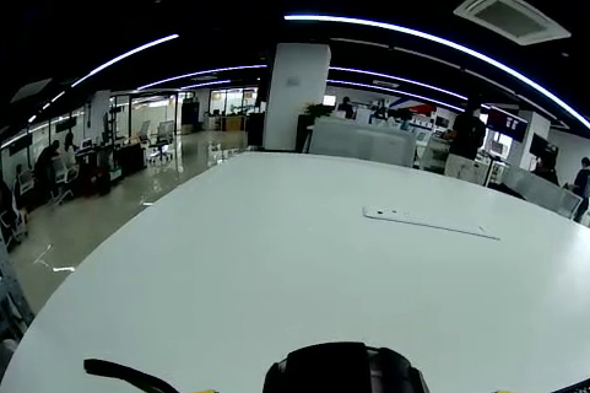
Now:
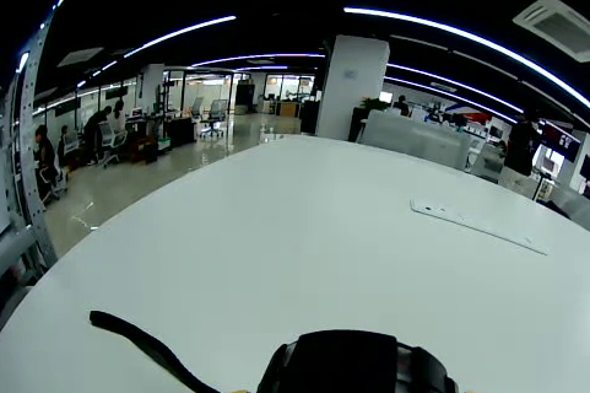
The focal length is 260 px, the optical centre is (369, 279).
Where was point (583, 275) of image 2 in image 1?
[540, 253]
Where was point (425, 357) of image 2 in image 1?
[391, 355]
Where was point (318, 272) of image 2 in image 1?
[287, 289]
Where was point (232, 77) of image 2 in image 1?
[177, 97]
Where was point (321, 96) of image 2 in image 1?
[266, 107]
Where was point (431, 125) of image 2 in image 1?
[376, 125]
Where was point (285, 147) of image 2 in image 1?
[236, 167]
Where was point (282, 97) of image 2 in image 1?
[227, 112]
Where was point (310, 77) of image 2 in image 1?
[254, 89]
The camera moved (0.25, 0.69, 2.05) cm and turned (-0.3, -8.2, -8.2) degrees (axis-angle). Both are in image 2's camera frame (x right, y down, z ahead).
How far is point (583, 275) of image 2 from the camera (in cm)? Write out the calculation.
In image 1: (540, 253)
Lens distortion: too large to triangulate
Depth ≈ 42.2 cm
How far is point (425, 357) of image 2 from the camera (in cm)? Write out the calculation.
In image 1: (391, 355)
Lens distortion: small
With the camera's turn undone = (391, 355) rotated by (0.3, 8.2, 8.2) degrees = (418, 360)
Shift in x = 418 − 425 = -7 px, too small to triangulate
Depth ≈ 8.9 cm
